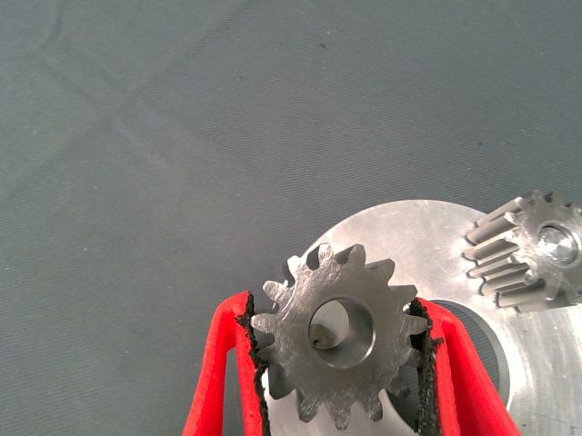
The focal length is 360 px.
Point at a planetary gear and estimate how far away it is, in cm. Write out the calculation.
Position in the image: (336, 374)
Edges: (264, 357), (409, 314)
Apparent size = sqrt((409 - 264)^2 + (357 - 314)^2) = 151 px
Physical size ≈ 3.5 cm
Distance = focal length * physical size / apparent size = 360 * 3.5 / 151 = 8.3 cm
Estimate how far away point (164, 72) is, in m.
0.170
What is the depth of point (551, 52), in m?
0.202
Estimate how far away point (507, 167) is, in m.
0.173
